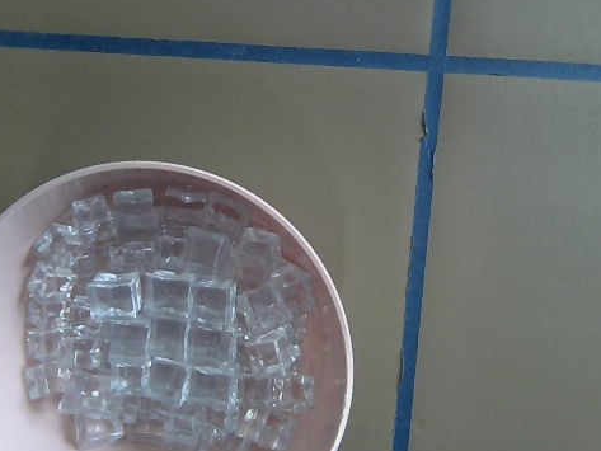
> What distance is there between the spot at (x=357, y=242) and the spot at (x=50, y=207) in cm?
18.0 cm
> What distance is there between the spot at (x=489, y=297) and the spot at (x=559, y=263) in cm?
4.8 cm
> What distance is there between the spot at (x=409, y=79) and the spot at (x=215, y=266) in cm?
16.3 cm
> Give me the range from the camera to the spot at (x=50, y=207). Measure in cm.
30.1 cm
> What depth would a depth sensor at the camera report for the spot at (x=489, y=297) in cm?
37.3 cm
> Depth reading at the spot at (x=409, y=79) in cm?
35.8 cm
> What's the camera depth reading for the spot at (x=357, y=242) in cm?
37.2 cm
